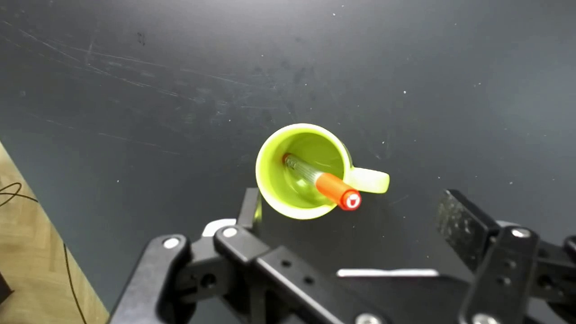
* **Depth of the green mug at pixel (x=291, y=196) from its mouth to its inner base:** 4 inches
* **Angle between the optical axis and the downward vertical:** 14°
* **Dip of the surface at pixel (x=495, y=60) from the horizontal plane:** 0°
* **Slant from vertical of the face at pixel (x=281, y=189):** 1°
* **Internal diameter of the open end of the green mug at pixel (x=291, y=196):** 3 inches
